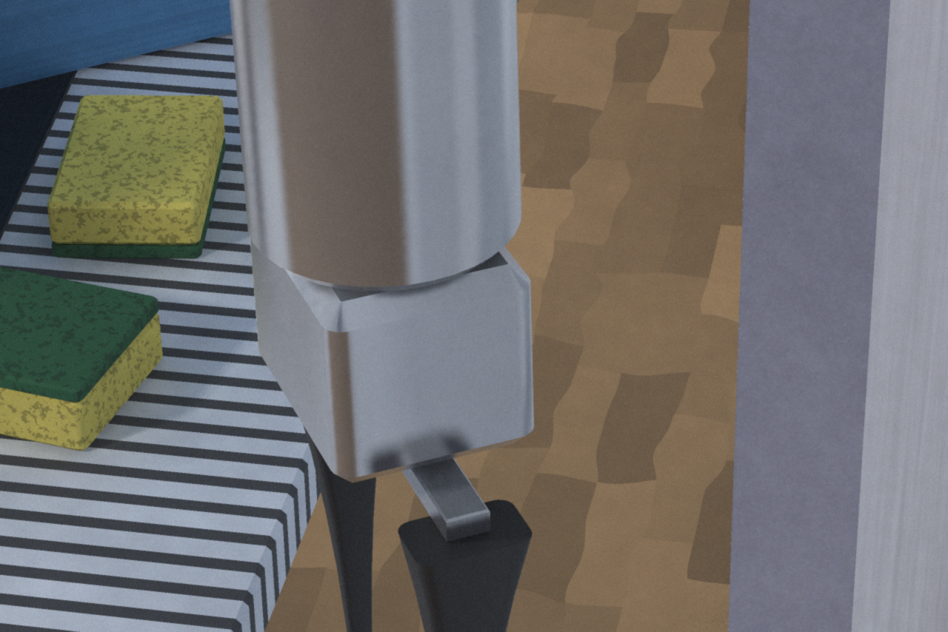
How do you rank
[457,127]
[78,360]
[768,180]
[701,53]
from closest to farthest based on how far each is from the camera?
[768,180] < [457,127] < [78,360] < [701,53]

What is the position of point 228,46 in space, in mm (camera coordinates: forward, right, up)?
(1384, -110, 121)

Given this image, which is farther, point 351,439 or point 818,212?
point 351,439

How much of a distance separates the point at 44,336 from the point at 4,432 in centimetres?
3.8

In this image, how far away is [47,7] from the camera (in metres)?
1.340

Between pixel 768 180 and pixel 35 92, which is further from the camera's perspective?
pixel 35 92

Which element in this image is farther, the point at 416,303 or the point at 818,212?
the point at 416,303

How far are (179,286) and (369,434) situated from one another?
56.4cm

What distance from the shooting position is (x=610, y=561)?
238.2cm

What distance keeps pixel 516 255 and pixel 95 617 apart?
1.746m

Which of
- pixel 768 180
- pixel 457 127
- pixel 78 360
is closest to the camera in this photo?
pixel 768 180

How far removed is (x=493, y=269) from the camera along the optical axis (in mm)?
653

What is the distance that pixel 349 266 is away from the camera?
2.099ft

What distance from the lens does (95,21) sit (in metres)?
1.355

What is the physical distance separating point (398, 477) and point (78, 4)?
3.841 feet

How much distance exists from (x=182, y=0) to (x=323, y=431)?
2.405 ft

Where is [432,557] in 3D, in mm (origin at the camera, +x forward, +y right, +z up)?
(654, -9, -51)

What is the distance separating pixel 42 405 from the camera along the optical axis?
3.643ft

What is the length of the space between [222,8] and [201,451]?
32.5 cm

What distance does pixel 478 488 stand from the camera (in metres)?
2.466

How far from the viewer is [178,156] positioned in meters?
1.248

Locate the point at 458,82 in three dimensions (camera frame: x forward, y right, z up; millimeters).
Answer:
(623, -3, 47)

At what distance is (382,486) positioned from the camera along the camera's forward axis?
2471 millimetres
